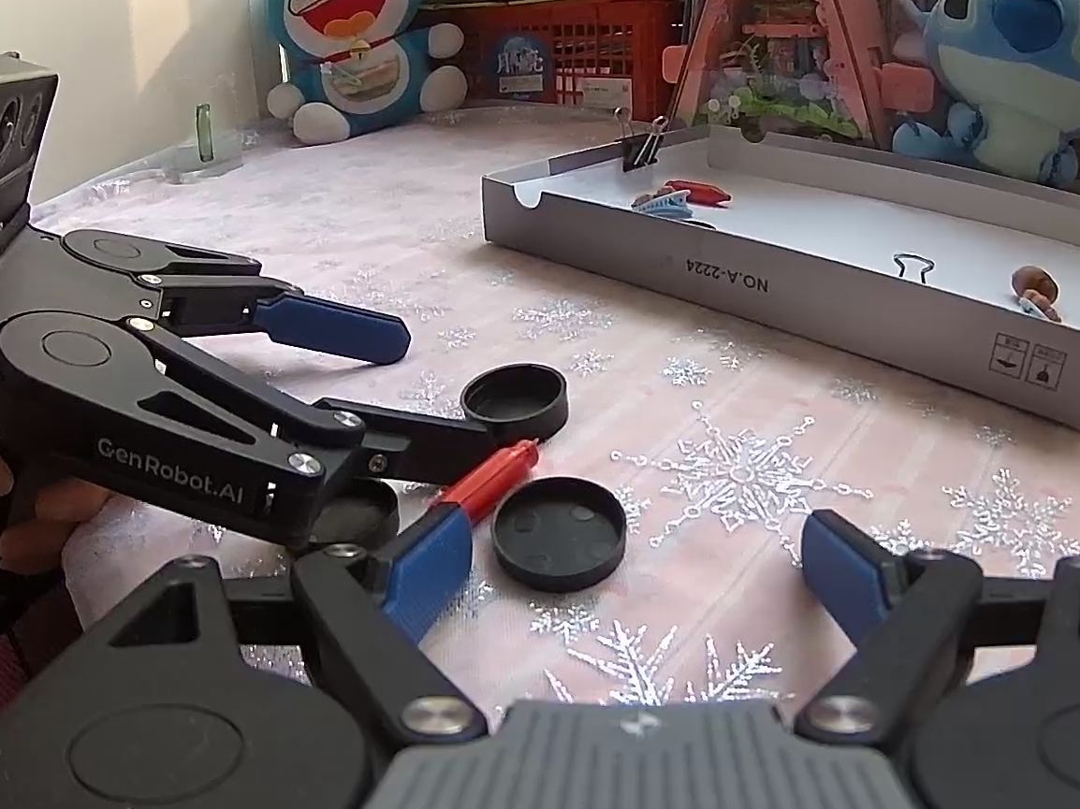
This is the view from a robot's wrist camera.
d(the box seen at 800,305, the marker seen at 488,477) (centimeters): 13.8
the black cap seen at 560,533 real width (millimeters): 33
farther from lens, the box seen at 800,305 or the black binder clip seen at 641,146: black binder clip
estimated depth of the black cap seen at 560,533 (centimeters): 16.8
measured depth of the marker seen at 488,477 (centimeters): 17.4
